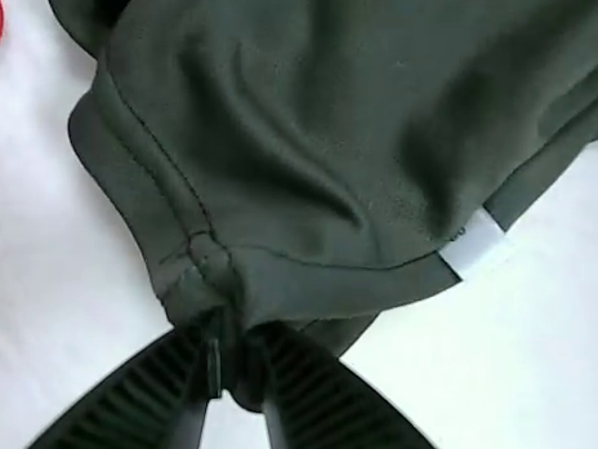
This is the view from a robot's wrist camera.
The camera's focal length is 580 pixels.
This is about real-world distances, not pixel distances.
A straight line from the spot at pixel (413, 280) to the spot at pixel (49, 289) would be 11.3 cm long.
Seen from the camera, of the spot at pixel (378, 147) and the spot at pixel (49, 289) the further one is the spot at pixel (49, 289).
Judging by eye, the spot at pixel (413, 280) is 16.2 cm from the camera.
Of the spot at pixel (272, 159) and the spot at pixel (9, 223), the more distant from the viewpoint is the spot at pixel (9, 223).
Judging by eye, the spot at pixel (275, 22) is 14.9 cm from the camera.
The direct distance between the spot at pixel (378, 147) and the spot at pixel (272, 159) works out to 2.9 cm.
